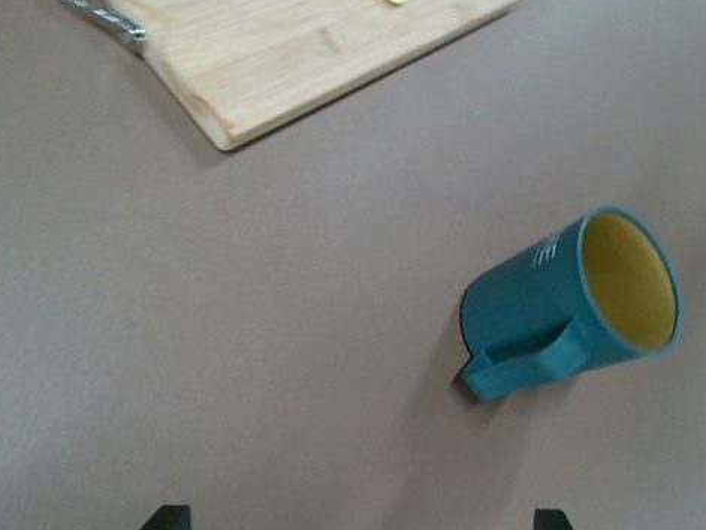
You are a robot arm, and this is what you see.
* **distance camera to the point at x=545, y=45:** 508mm
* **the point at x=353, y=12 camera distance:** 371mm
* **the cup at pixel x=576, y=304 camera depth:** 263mm
